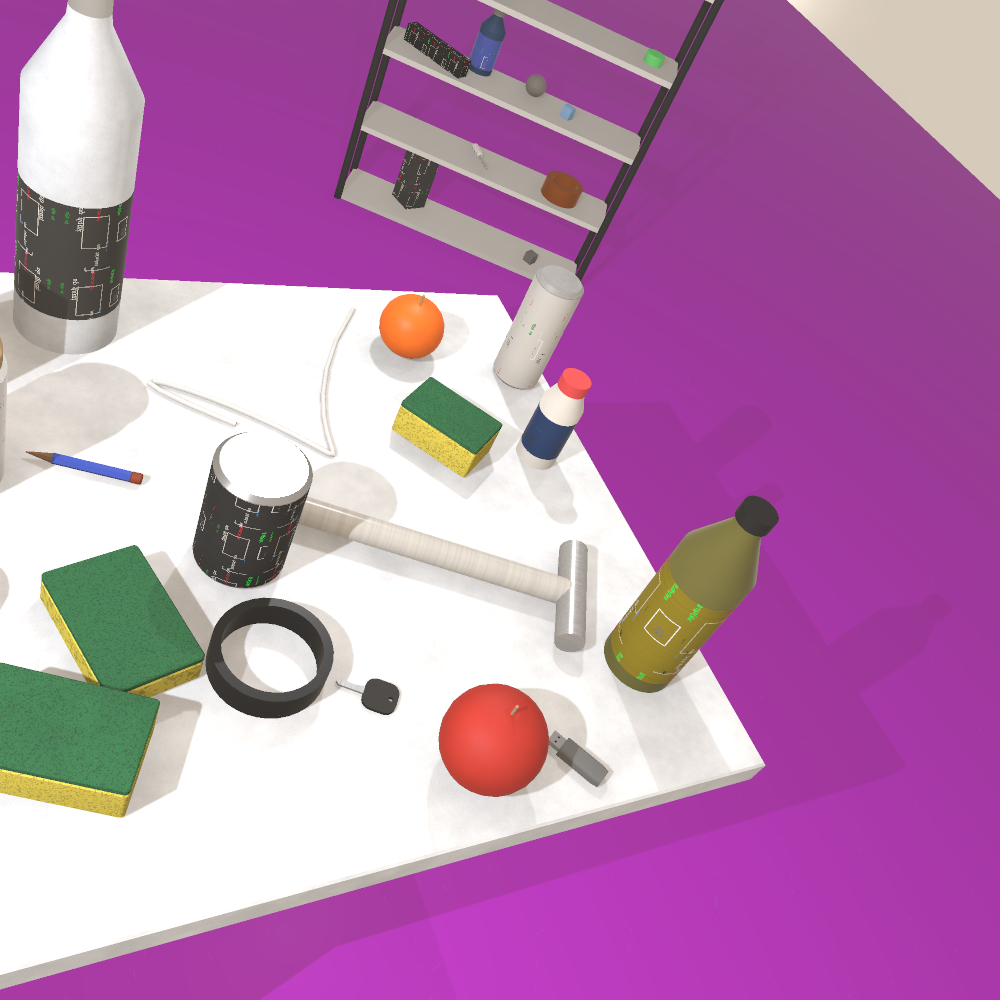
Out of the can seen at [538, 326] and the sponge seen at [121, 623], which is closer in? sponge
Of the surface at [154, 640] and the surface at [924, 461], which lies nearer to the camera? surface at [154, 640]
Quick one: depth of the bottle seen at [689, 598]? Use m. 0.790
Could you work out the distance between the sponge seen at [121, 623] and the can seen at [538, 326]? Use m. 0.522
